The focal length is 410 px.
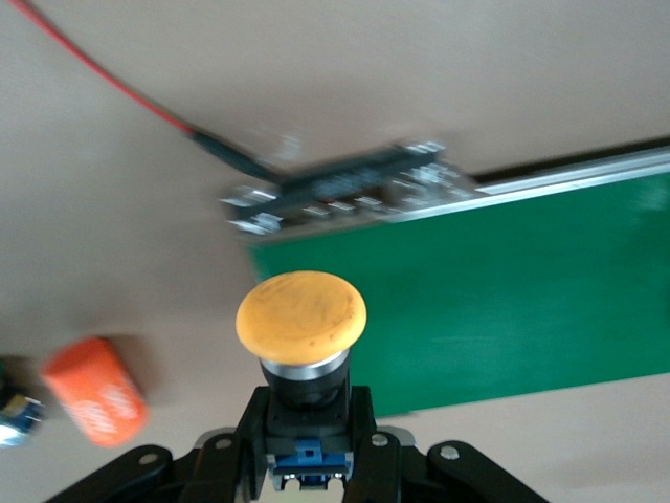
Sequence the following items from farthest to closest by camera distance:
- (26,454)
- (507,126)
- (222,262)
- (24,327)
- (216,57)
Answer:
1. (26,454)
2. (24,327)
3. (222,262)
4. (507,126)
5. (216,57)

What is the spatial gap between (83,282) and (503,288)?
306 millimetres

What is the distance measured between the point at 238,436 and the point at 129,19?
0.236 m

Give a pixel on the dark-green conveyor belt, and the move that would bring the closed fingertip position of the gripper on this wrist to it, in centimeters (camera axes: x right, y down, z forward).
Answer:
(503,304), offset (10.9, -3.3, 7.8)

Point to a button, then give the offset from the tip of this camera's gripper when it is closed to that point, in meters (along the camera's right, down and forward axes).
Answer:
(302, 318), offset (0.000, -0.044, -0.046)

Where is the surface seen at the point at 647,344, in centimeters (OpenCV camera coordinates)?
(19.8, 5.6, 25.7)

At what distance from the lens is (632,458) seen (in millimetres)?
423

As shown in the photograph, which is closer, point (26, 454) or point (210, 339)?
point (210, 339)

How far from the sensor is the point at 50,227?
0.292 m

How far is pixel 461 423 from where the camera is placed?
0.397 m

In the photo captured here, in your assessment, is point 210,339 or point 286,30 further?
point 210,339

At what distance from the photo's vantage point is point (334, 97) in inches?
9.90

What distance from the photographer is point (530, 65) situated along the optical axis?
0.244 meters

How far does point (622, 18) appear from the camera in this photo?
23.3 centimetres

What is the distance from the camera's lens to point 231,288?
318mm

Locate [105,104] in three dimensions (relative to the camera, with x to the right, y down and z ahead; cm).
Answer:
(-14.6, -9.5, 25.2)

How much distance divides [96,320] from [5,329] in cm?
7.9

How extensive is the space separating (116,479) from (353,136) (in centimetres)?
22.0

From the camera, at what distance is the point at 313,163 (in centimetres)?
27.1
